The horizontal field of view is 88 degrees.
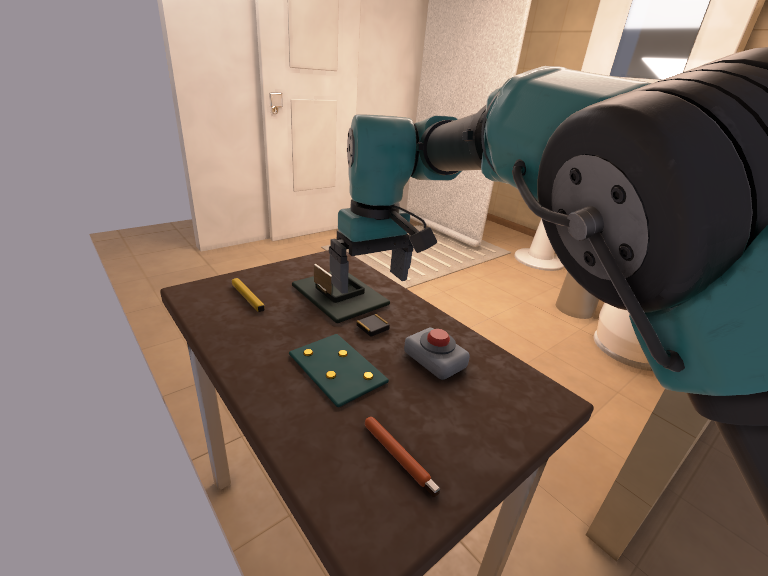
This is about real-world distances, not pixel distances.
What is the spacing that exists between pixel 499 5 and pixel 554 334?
2.391 metres

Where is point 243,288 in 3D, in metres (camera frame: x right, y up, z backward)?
(-0.383, -0.001, -1.093)

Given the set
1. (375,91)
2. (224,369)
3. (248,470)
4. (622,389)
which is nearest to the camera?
(224,369)

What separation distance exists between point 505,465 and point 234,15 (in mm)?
3174

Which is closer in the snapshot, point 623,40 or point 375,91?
point 623,40

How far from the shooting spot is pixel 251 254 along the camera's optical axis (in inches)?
127.73

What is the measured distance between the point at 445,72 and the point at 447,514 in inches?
141.50

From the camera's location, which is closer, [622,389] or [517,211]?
[622,389]

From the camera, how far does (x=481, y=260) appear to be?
3465 millimetres

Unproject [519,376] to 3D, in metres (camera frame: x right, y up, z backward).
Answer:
(0.301, -0.197, -0.891)

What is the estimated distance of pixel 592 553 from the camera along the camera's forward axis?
4.499 feet

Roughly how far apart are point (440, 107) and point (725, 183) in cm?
376.2

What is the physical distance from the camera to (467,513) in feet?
1.978

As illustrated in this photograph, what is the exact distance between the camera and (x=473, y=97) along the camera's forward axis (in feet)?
10.744

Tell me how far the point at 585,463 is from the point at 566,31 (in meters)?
3.512

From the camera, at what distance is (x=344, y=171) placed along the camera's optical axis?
366.7 cm

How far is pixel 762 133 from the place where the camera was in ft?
0.522

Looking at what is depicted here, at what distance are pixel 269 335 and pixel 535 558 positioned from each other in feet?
3.864

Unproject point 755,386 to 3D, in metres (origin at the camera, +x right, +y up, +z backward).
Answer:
(0.157, -0.042, -0.170)

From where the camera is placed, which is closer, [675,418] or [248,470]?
[675,418]

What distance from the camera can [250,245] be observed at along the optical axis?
11.148 ft

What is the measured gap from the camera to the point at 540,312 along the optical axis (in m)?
2.783

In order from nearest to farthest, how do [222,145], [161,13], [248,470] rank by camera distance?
[248,470], [161,13], [222,145]
